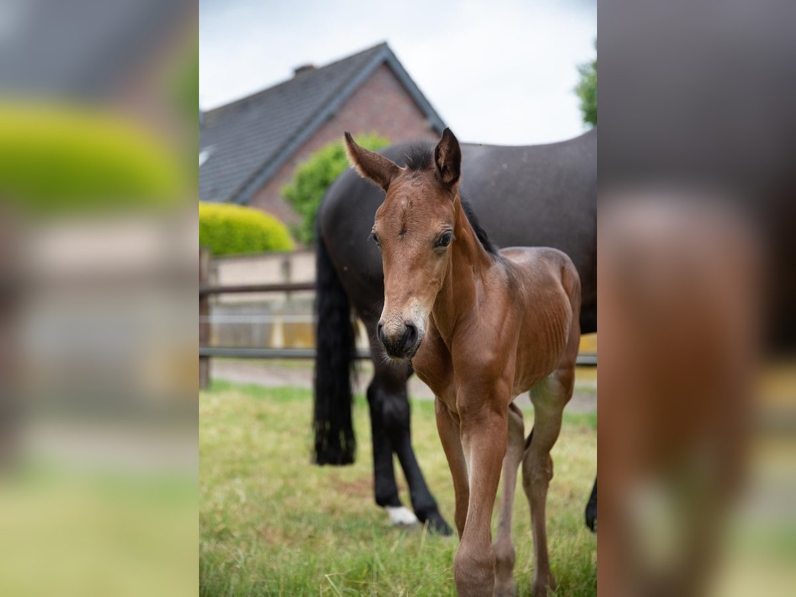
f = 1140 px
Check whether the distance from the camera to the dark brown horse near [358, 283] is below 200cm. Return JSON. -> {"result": false}
